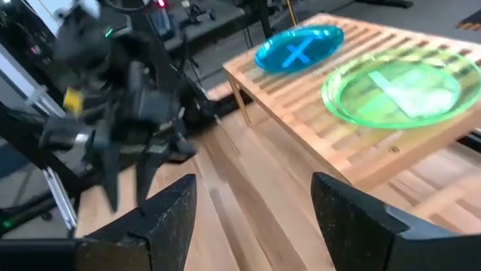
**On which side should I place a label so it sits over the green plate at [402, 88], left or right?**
right

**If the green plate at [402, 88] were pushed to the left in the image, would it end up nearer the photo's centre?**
yes

